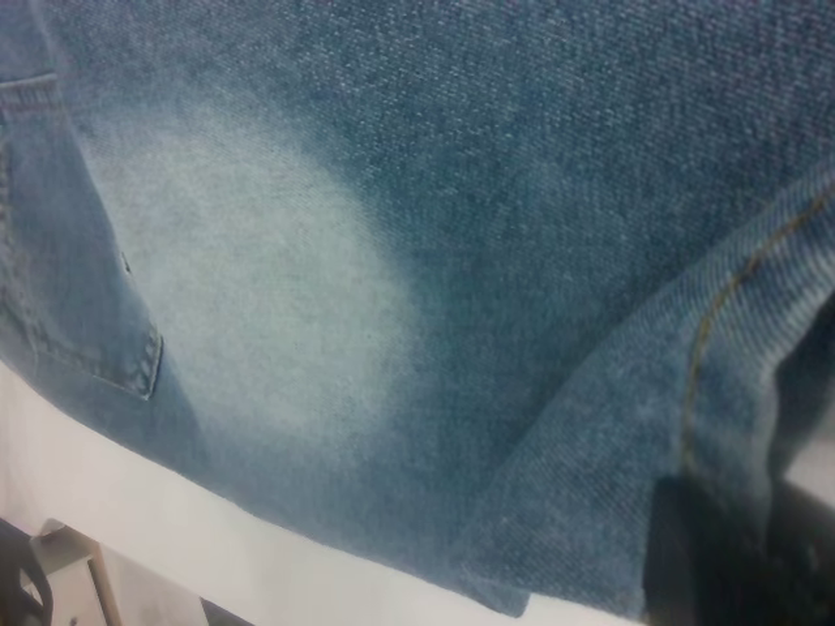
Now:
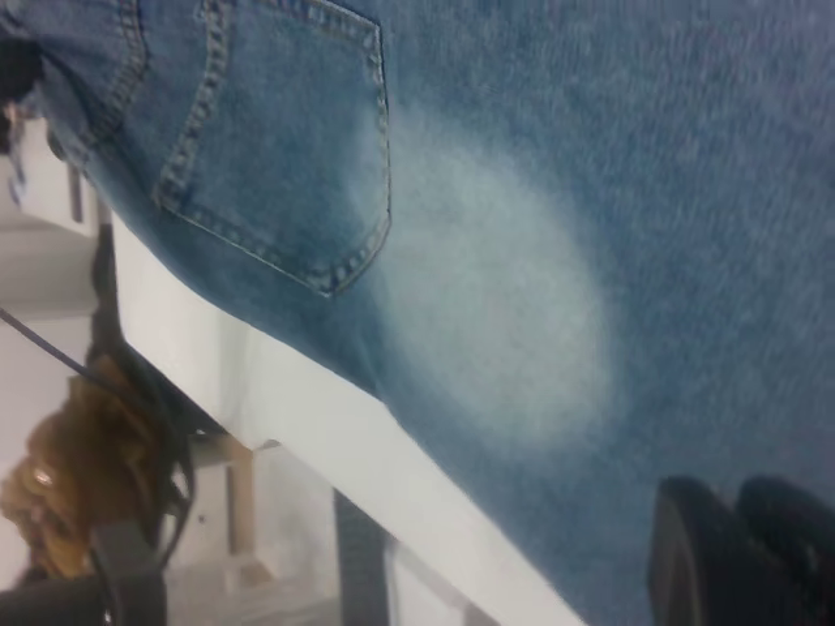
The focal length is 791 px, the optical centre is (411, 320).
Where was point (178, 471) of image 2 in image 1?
[27, 581]
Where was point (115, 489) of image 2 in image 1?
out of view
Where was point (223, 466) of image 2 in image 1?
[84, 563]
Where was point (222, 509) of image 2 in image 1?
[90, 605]
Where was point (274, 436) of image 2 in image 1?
[49, 513]
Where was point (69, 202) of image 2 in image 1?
out of view
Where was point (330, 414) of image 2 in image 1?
[91, 473]
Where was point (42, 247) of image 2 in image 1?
out of view
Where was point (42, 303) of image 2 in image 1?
out of view
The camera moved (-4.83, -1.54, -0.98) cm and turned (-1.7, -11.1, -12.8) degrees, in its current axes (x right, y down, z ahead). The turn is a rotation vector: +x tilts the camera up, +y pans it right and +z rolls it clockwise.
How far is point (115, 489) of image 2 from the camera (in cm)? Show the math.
Match in image 1: out of view, so can't triangulate
Depth by eye ≈ 223.3 cm
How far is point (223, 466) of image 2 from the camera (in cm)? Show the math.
Match in image 1: (84, 563)
Lens distortion: small
Corrected for the turn = (84, 563) rotated by (1.7, 11.1, 12.8) degrees = (214, 467)
Parallax in x = 214 - 223 = -9 px, too small to triangulate
Depth by eye ≈ 447.3 cm
